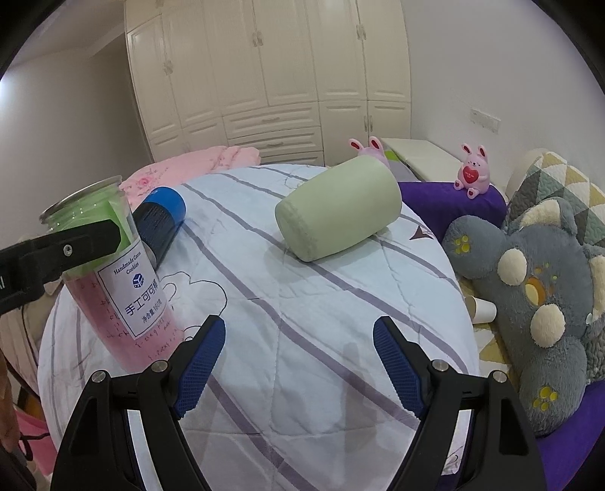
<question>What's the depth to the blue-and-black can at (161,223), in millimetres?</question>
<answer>241 mm.</answer>
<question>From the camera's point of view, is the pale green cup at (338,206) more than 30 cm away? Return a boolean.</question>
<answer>False</answer>
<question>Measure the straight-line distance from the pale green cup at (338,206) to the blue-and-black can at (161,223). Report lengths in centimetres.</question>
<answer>20.3 cm.</answer>
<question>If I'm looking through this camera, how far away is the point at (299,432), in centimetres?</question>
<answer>10.6 cm.</answer>
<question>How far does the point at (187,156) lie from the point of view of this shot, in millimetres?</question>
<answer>1301 mm.</answer>
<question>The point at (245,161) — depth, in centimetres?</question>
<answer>124.3 cm.</answer>
